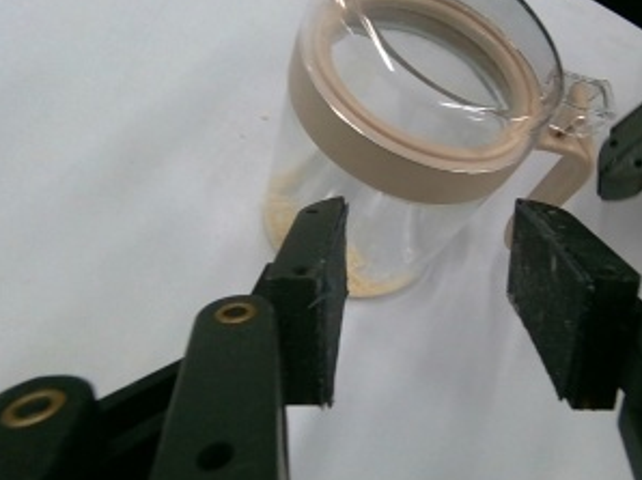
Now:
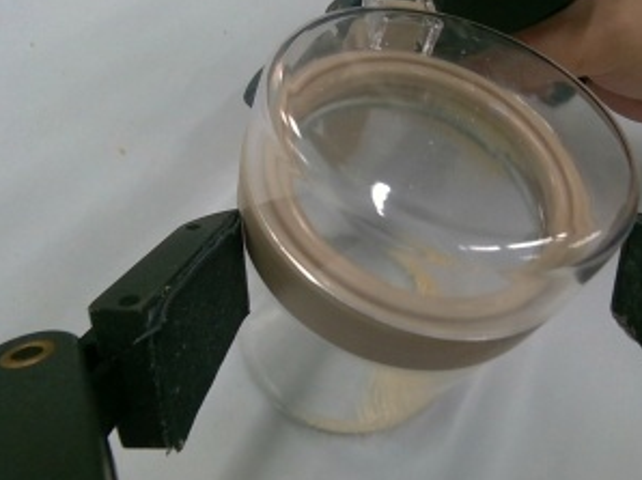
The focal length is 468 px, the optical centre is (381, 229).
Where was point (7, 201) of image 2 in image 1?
[9, 88]
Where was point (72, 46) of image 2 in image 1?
out of view
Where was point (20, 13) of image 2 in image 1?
out of view
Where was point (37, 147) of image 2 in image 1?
[31, 46]
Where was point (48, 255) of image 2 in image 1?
[51, 133]
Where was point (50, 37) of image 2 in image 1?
out of view
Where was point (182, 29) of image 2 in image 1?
out of view
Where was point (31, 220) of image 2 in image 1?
[33, 105]
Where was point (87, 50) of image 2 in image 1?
out of view
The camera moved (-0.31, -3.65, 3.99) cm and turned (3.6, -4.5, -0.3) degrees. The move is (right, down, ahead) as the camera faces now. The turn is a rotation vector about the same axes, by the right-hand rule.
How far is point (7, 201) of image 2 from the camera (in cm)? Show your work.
Same point in image 1: (9, 88)
Lens distortion: small
With the camera's turn undone = (9, 88) rotated by (-3.6, 4.5, 0.3) degrees = (71, 125)
Shift in y = 125 − 201 = -76 px
Pixels from centre = 125 − 229 = -104 px
Depth = (focal length × move down − pixels from centre × move ahead) ÷ shift = (468 × (-3.65) − (-104) × 3.99) ÷ (-76) = (-1708.2 − (-414.96)) ÷ (-76) = -1293.24 ÷ (-76) = 17.0 cm
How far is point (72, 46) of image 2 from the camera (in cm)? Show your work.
Same point in image 1: out of view, so can't triangulate
Estimated depth ≈ 21.7 cm
